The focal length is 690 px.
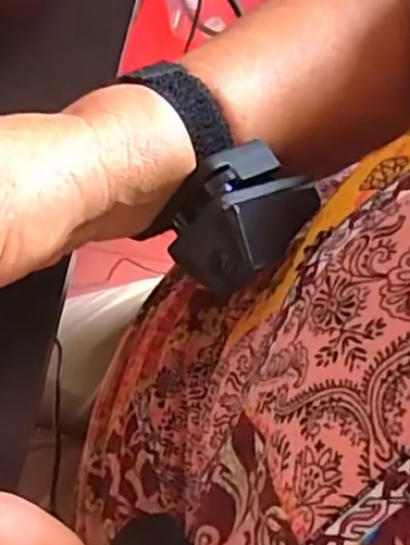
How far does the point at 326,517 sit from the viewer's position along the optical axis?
7.62 inches

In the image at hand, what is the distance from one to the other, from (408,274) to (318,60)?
12.4cm

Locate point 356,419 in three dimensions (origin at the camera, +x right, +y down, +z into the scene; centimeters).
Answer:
(4.1, 4.1, 19.7)

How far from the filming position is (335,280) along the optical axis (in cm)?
21.7

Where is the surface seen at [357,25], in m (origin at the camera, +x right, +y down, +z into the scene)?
(0.061, -0.102, 0.300)

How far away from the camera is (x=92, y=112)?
0.237 metres

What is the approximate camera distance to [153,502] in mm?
309

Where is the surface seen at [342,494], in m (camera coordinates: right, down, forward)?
(0.036, 0.061, 0.193)

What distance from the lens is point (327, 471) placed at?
0.652ft

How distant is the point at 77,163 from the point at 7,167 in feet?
0.083

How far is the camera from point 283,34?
29.5cm

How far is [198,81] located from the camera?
261mm

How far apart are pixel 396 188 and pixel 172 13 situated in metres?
0.471

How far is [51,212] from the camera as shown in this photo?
0.213m

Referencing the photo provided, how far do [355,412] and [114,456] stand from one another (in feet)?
0.574

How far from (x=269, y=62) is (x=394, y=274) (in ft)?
0.390

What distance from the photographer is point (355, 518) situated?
0.614 feet

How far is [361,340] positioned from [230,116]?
106 mm
